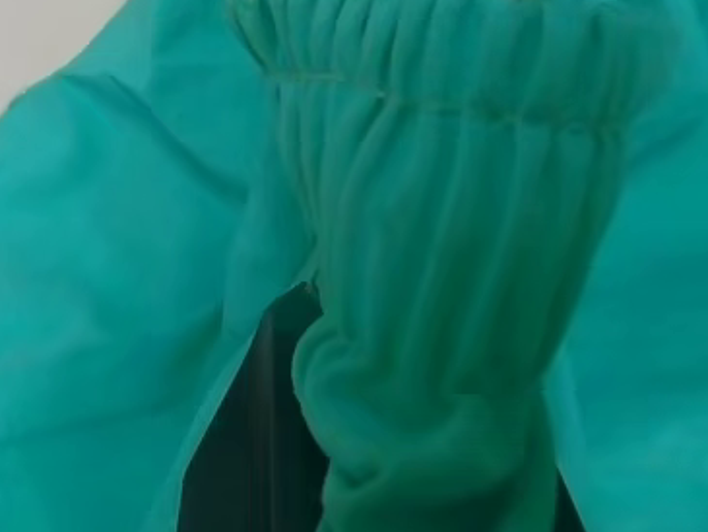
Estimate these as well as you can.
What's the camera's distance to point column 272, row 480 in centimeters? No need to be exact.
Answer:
Estimated at 6 cm.
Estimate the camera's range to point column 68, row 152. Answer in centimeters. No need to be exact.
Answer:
The depth is 14 cm.
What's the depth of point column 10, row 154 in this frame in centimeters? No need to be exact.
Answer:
Close to 14 cm.
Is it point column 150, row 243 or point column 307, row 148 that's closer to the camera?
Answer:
Point column 307, row 148 is nearer.
